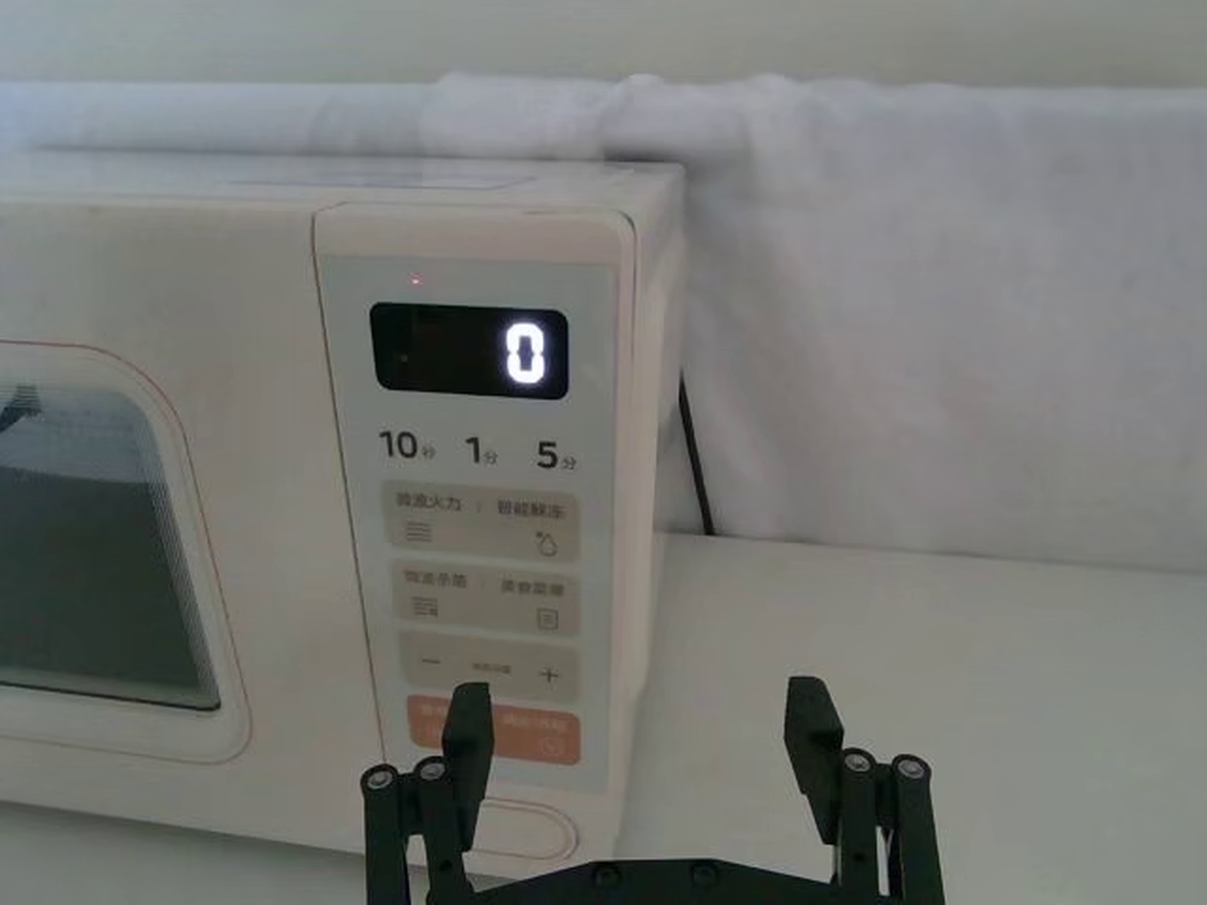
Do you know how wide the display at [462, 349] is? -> Approx. 2.2 centimetres.
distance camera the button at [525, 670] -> Approx. 23.1 centimetres.
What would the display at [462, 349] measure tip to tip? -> Approx. 5.2 centimetres.
